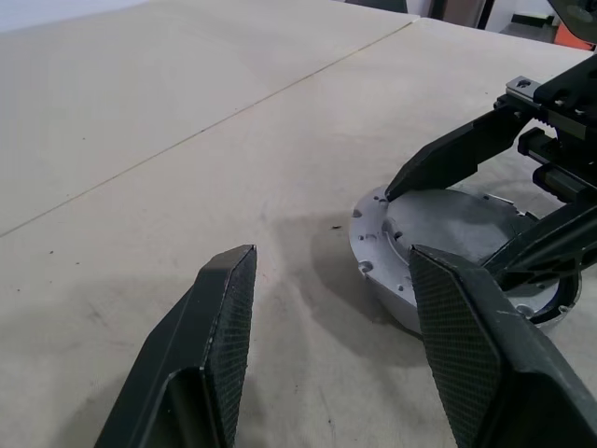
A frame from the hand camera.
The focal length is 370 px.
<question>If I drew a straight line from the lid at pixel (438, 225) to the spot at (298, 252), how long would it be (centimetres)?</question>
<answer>Approx. 7.1 centimetres.</answer>
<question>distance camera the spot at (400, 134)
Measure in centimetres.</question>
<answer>Approx. 28.7 centimetres.</answer>
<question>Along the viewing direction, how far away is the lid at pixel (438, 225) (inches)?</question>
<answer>Approx. 6.7 inches.</answer>
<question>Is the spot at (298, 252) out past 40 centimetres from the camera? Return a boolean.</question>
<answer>False</answer>
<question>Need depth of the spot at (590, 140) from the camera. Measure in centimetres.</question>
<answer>Approx. 13.9 centimetres.</answer>
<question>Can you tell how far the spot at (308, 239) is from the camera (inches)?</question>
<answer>Approx. 7.9 inches.</answer>
